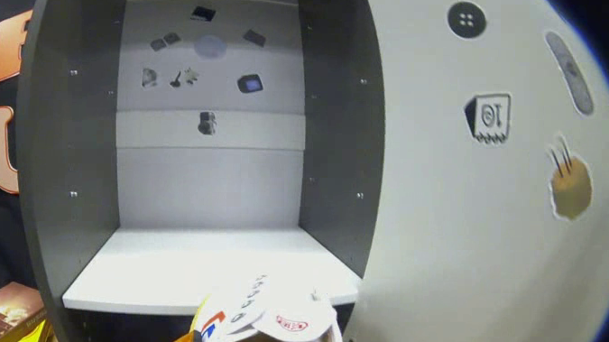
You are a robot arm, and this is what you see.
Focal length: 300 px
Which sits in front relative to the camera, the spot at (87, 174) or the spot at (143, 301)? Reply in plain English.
Out of the spot at (87, 174) and the spot at (143, 301), closest to the camera is the spot at (143, 301).
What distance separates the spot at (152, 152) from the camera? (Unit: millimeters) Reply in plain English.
Measured from the camera, the spot at (152, 152) is 465 millimeters away.
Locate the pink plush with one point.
This image doesn't seem to have a pink plush in it.
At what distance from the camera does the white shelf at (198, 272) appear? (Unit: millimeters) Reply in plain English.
The z-distance from the camera to the white shelf at (198, 272) is 307 millimeters.
